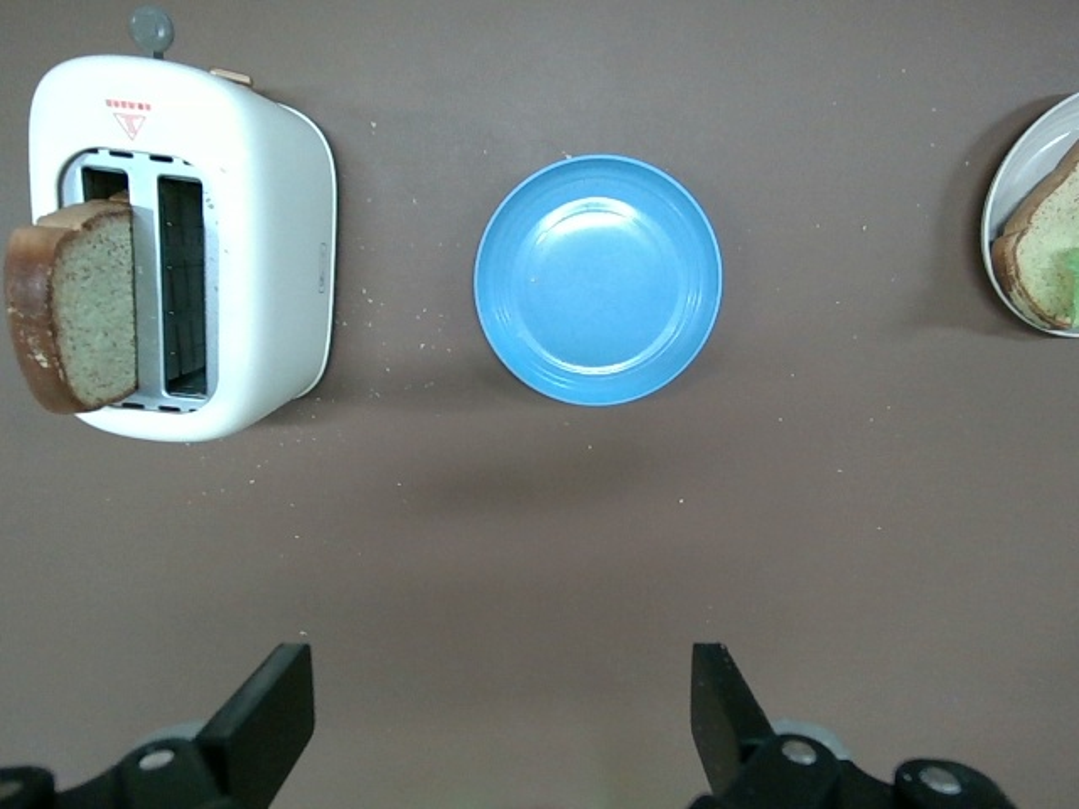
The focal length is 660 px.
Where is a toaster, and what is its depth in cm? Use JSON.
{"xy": [255, 253], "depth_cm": 38.4}
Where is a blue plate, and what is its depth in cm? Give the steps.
Position in the image: (599, 278)
Opposite edges: (598, 155), (598, 405)
Apparent span = 405 - 155 = 250 px
Actual span ≈ 19.8 cm
Distance = focal length · actual span / apparent span = 660 · 19.8 / 250 = 52.3 cm
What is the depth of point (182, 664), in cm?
63.1
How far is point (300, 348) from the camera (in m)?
0.474
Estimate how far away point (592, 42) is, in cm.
50.1
